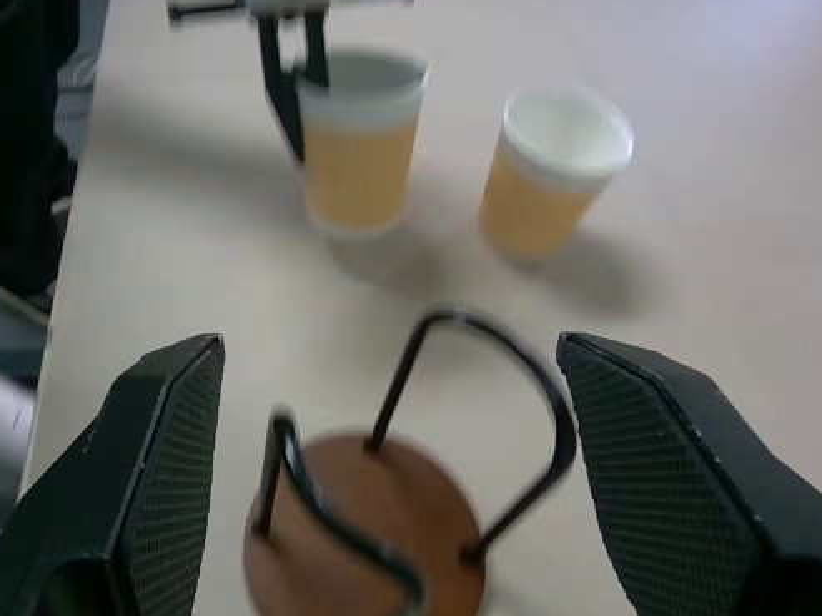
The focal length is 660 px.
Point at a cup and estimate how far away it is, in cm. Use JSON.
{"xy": [563, 144], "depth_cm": 37.3}
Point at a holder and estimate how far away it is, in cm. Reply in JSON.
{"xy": [386, 521], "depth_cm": 27.9}
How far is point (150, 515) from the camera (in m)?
0.066
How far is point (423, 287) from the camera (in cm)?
37.2
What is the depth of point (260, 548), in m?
0.268
